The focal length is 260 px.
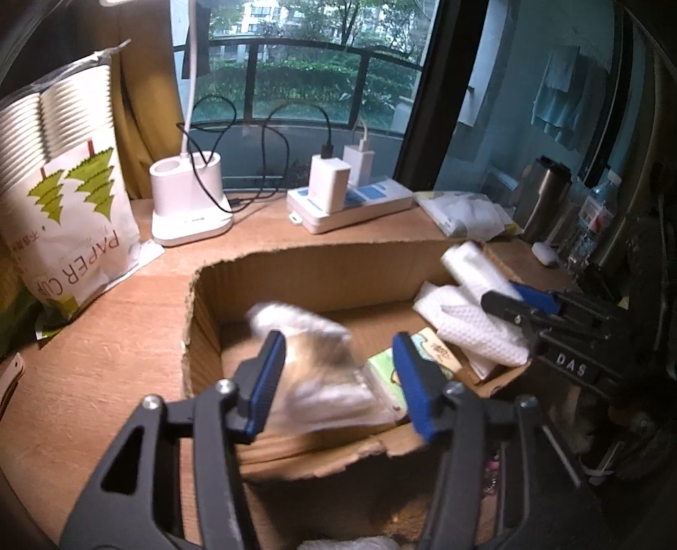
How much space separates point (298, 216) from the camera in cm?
32.0

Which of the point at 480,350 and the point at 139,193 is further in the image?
the point at 139,193

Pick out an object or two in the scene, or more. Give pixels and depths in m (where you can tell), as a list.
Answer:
- torn cardboard box (305, 270): 0.187 m
- paper-cup bag (63, 203)
- white textured cloth (470, 270): 0.199 m

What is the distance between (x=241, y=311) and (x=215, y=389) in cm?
12.2

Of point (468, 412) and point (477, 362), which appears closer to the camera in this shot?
point (468, 412)

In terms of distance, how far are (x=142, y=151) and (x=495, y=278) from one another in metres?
0.434

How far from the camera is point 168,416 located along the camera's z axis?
0.062 meters

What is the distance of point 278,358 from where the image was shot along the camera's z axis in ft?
0.336

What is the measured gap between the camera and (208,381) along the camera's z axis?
126 mm

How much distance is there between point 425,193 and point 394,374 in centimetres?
34.0

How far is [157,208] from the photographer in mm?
255

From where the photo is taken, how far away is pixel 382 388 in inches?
6.31

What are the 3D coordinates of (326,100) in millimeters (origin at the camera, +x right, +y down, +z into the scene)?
(-20, -312, 395)

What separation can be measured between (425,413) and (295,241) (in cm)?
25.1

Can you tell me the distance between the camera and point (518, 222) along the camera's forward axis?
410 mm

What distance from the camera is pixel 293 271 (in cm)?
18.4

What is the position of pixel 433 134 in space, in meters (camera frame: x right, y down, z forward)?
(0.186, -0.266, 0.422)

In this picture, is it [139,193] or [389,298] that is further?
[139,193]
